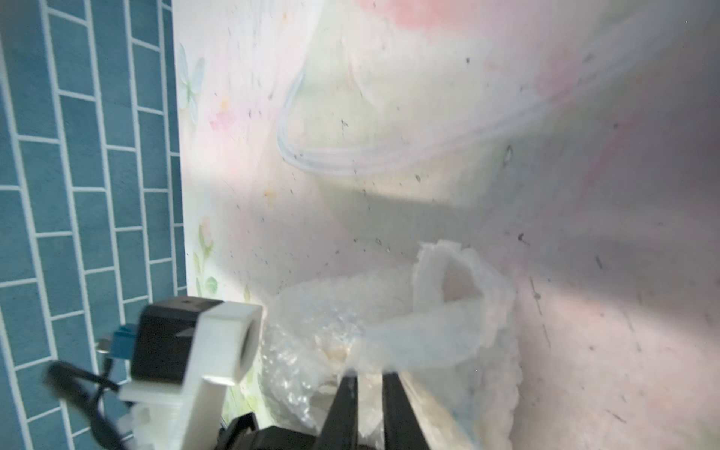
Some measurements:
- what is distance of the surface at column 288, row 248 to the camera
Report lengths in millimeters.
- About 245 millimeters.
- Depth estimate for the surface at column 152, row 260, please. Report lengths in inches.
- Roughly 19 inches from the viewpoint.
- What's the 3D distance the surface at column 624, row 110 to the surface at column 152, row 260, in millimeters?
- Roughly 629 millimeters.
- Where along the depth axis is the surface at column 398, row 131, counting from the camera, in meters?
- Roughly 0.16 meters.
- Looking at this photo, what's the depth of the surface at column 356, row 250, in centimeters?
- Depth: 19 centimeters.
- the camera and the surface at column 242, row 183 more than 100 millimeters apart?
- yes
